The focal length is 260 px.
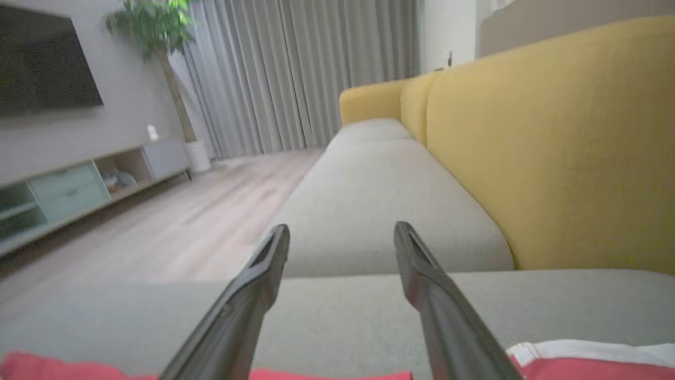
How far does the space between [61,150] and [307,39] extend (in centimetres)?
269.5

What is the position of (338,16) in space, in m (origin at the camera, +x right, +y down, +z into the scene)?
(0.010, -2.298, 3.019)

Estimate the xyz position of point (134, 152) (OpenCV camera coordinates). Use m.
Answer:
(-1.825, -0.528, 2.287)

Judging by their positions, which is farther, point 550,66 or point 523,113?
point 523,113

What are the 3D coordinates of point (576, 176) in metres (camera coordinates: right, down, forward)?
(0.360, -0.053, 0.381)

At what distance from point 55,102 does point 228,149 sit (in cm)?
203.7

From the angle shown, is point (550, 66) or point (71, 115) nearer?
point (550, 66)

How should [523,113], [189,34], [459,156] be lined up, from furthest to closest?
[189,34] → [459,156] → [523,113]

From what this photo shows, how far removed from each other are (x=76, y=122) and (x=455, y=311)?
301.3cm

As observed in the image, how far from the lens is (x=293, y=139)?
143.65 inches

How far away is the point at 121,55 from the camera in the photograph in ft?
8.024

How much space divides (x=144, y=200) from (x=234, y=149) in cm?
164.7

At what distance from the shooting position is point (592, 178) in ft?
1.211

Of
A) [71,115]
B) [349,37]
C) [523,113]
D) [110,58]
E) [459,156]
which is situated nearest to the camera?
[523,113]

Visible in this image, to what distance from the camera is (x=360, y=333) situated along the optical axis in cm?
28.5

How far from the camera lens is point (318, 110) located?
3.472 metres

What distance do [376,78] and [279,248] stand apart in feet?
11.828

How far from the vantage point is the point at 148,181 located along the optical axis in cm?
236.3

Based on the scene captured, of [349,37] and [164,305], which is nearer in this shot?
[164,305]

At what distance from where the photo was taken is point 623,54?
32.0cm

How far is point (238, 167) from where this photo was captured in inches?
123.56

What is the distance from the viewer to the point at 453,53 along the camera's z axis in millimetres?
1781

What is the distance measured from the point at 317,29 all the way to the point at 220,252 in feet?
9.894
